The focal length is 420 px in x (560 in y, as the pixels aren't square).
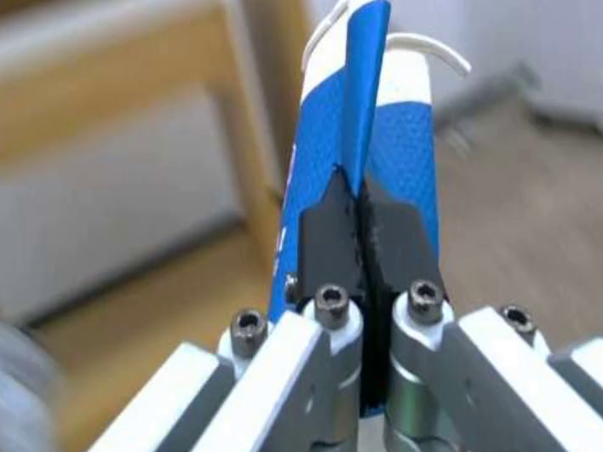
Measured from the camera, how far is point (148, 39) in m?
0.552

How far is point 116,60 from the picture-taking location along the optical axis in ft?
1.779

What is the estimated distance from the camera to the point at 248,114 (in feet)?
2.075

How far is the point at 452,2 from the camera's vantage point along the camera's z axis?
149.0cm

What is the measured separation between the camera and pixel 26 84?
509 millimetres

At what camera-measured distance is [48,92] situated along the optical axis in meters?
0.519
